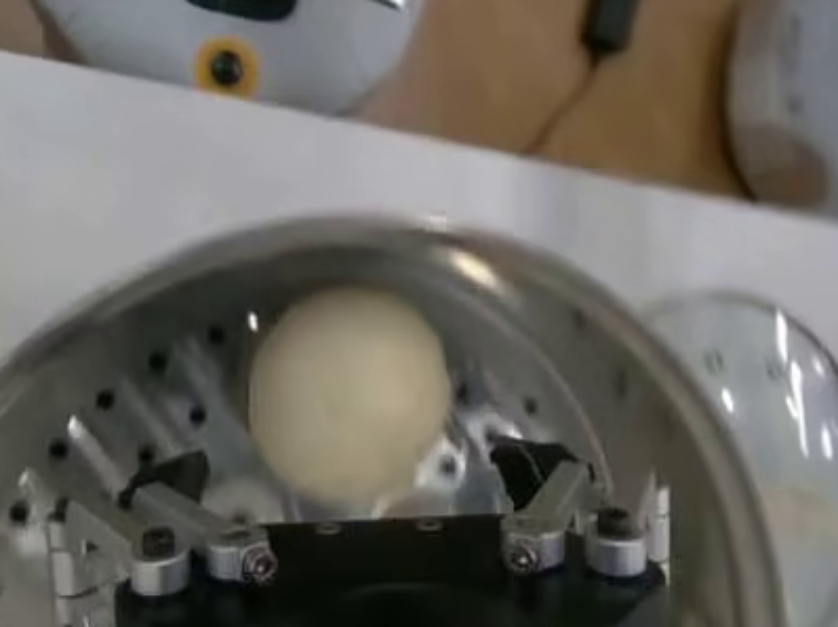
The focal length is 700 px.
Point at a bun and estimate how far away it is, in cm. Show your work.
Pixel: (350, 381)
Edge pixels: (291, 487), (402, 301)
Apparent size = sqrt((402 - 291)^2 + (487 - 301)^2) = 217 px
Physical size ≈ 7.5 cm
Distance = focal length * physical size / apparent size = 700 * 7.5 / 217 = 24.2 cm
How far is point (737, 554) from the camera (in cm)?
23.2
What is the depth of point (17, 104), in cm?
37.2
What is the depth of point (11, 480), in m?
0.23
